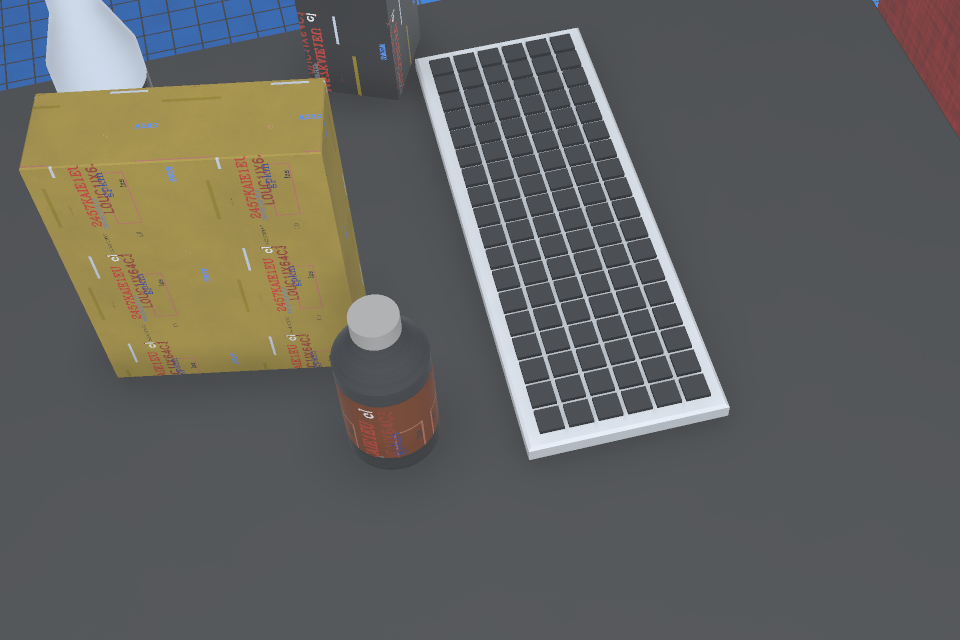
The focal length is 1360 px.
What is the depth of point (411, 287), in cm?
93.6
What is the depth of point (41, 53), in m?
2.000
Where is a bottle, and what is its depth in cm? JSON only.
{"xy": [385, 385], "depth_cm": 78.1}
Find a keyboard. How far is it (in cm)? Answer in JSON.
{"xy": [565, 247], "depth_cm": 92.9}
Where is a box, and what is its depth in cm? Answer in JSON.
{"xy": [199, 222], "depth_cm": 77.5}
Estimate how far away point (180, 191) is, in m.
0.753
